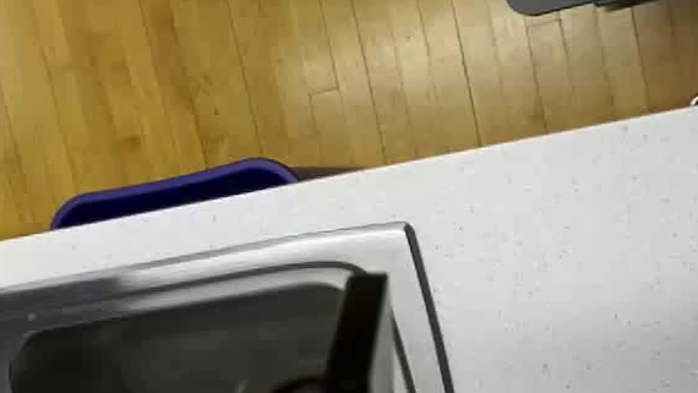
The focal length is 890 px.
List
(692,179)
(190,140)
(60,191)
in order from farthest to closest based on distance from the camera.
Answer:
(60,191)
(190,140)
(692,179)

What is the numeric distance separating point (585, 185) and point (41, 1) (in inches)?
57.88

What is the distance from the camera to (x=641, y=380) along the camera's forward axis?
0.62 meters

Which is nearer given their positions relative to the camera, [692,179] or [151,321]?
[692,179]

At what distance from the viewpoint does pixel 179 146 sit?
1759 mm

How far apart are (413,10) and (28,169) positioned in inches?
34.09

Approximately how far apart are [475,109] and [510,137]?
7.7 centimetres

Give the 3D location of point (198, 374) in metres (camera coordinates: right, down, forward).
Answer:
(-0.143, 0.172, 0.889)

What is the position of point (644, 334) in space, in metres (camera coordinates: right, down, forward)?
(0.209, 0.098, 0.613)

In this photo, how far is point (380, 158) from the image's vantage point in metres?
1.61

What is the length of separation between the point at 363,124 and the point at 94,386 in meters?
0.82

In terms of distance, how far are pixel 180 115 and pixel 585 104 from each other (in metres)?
0.77

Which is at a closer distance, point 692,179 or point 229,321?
point 692,179

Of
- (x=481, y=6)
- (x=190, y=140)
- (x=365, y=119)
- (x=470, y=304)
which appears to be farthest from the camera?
(x=190, y=140)

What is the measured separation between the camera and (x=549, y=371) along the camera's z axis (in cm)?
64.3

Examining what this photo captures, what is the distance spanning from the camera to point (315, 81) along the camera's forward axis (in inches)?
64.42

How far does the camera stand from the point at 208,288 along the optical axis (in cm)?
74.5

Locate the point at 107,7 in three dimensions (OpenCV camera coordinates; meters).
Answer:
(-0.452, -0.357, 1.770)

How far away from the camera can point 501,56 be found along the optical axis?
150.1cm

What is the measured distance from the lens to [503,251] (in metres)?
0.64

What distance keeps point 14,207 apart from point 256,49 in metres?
0.64

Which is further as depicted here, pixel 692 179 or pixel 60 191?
pixel 60 191

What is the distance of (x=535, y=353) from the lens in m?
0.65
